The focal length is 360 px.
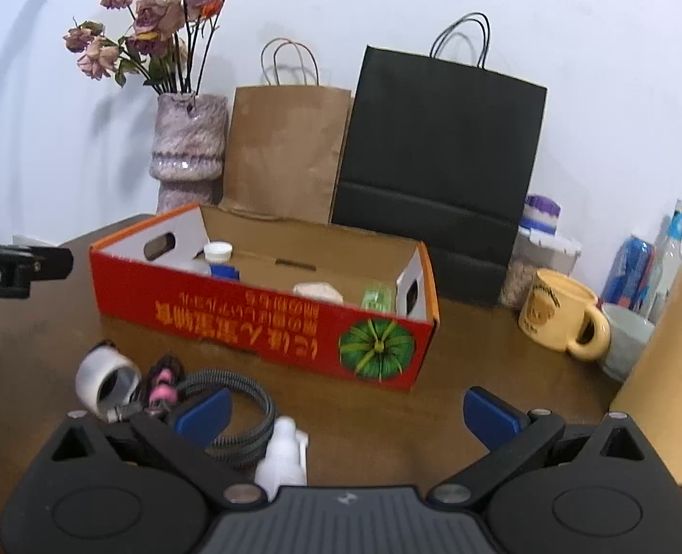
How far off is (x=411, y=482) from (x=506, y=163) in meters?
0.401

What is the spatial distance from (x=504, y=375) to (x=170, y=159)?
0.568 meters

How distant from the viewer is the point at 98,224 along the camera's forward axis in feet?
2.513

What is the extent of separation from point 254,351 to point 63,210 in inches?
36.14

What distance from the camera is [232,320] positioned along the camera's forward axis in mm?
287

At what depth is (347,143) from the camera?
46.6cm

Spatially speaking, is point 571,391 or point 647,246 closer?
point 571,391

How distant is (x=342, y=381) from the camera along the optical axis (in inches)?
11.45

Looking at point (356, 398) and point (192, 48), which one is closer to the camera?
point (356, 398)

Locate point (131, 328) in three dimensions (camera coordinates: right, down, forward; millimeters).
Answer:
(-208, 47, 306)

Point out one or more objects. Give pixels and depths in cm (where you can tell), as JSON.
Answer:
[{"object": "yellow bear mug", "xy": [559, 314], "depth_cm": 38.4}, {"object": "tape roll", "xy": [106, 381]}, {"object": "brown paper bag", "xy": [286, 151], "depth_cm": 53.3}, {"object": "green packet", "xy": [377, 297]}, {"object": "tall tan container", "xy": [679, 342]}, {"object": "coiled grey cable", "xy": [238, 405]}]

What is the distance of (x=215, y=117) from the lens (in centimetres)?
52.5

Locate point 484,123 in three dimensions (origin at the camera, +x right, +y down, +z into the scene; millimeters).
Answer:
(187, -206, 414)

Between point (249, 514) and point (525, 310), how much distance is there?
0.470 metres

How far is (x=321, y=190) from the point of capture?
0.537 m

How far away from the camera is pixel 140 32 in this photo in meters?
0.363

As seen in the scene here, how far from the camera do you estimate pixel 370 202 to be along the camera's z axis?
484mm

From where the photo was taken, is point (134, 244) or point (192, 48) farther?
point (192, 48)
